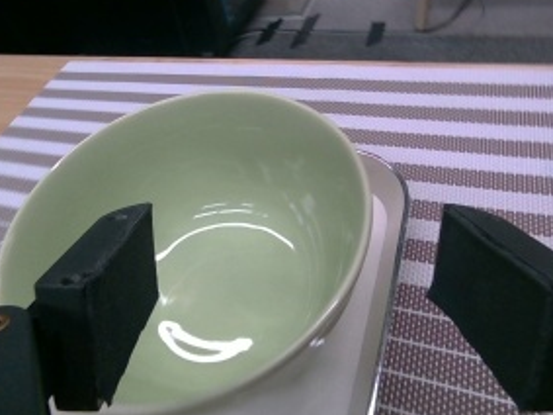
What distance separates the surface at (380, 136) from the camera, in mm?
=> 237 millimeters
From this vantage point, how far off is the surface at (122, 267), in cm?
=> 7.8 centimeters
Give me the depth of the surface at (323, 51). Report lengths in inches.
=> 55.9 inches
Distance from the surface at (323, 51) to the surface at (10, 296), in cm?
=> 142.3 centimeters
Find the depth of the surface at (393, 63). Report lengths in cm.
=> 27.6 centimeters
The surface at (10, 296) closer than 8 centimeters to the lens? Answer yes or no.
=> no
